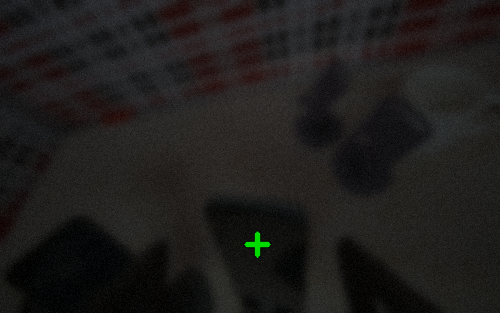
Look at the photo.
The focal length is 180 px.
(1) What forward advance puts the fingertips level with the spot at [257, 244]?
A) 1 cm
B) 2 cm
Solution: B)
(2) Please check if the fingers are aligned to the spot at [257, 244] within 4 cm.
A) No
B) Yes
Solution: B)
